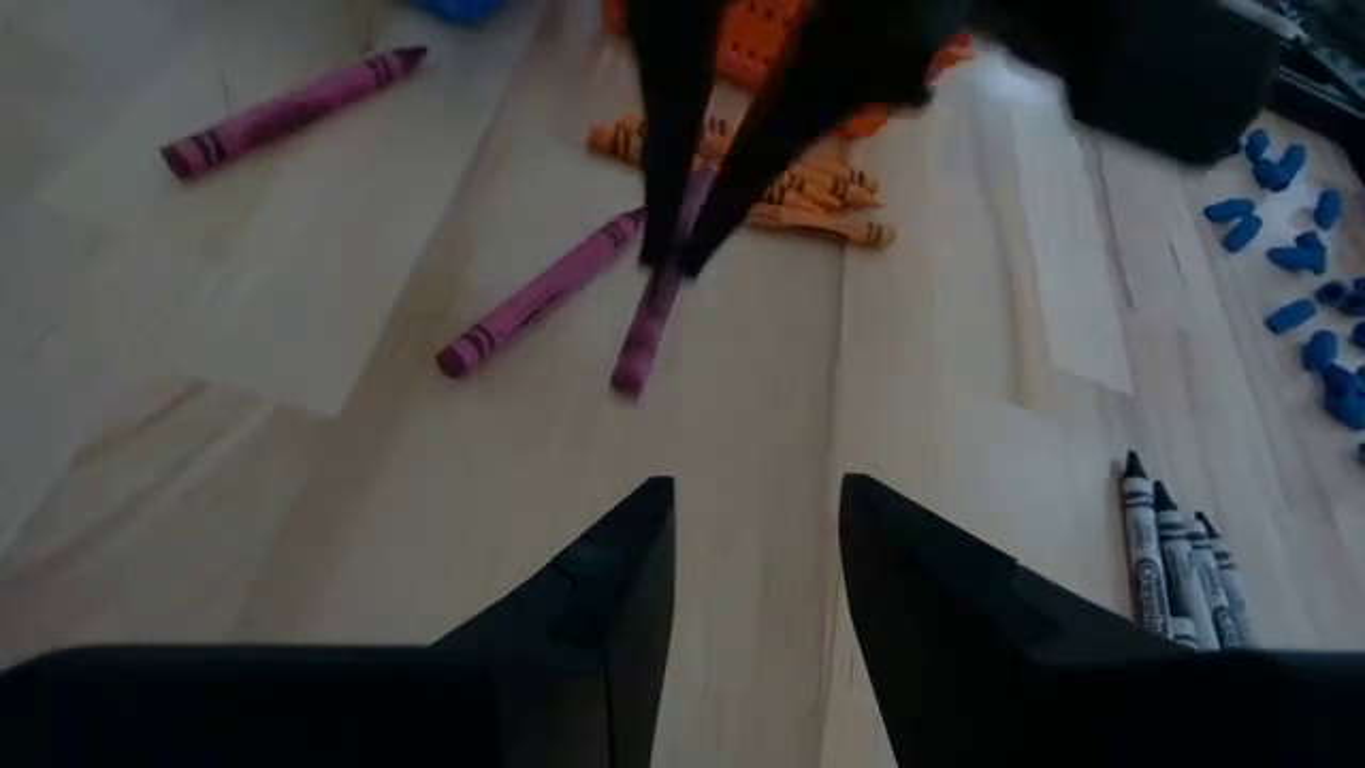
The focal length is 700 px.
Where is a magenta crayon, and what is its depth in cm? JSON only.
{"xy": [282, 116], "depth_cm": 20.8}
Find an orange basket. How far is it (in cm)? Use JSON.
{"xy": [751, 45], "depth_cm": 27.7}
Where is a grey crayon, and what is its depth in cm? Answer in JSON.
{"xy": [1229, 574], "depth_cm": 24.0}
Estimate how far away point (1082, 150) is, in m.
0.370
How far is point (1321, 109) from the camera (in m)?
0.480
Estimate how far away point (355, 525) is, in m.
0.164
